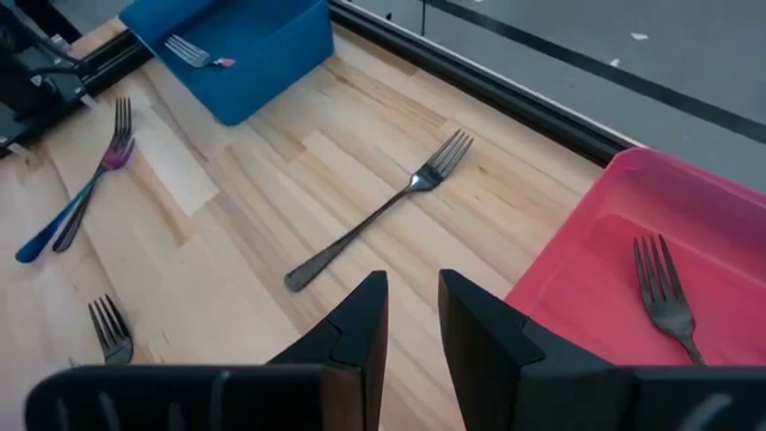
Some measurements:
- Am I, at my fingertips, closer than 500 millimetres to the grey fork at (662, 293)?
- Yes.
